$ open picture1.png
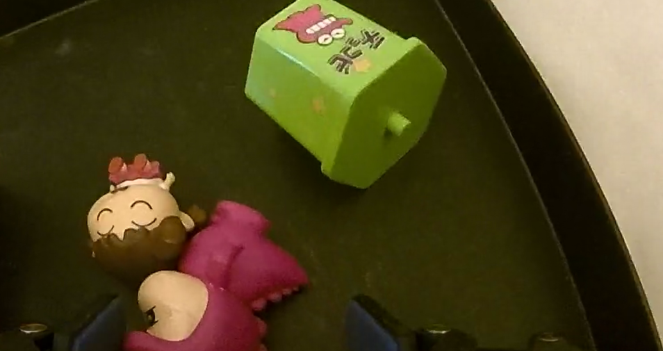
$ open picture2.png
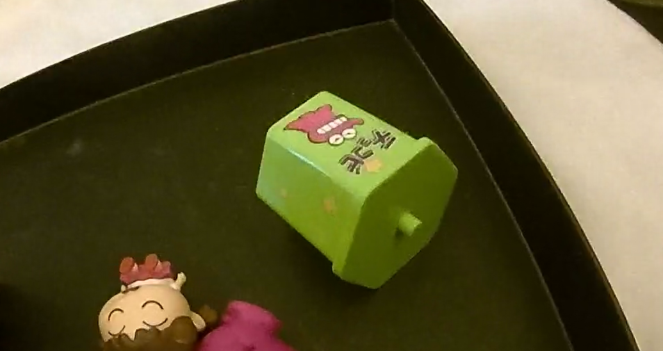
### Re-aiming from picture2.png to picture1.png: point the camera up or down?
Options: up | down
down

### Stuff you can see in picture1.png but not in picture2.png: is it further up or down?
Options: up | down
down

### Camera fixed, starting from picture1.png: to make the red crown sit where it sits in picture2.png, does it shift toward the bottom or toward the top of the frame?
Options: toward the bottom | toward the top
toward the bottom

